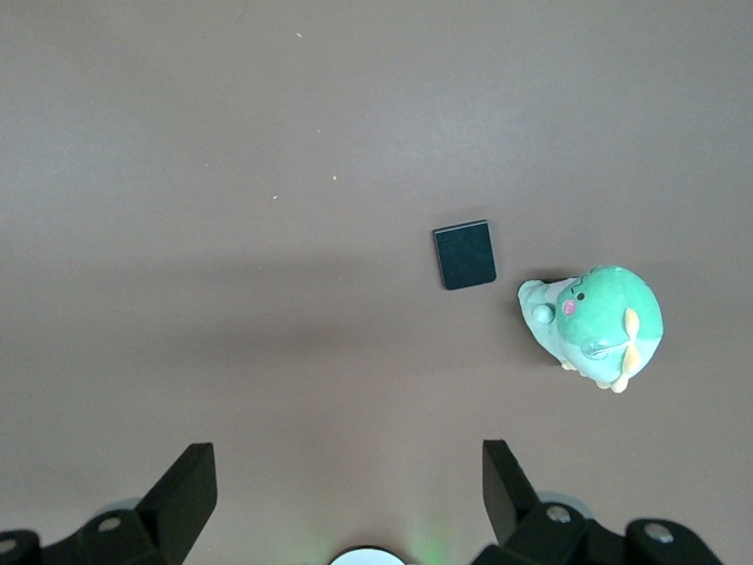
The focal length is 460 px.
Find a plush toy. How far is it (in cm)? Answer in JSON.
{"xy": [597, 320], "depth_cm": 45.6}
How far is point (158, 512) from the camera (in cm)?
11.4
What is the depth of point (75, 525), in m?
0.710
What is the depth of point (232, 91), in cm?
57.6
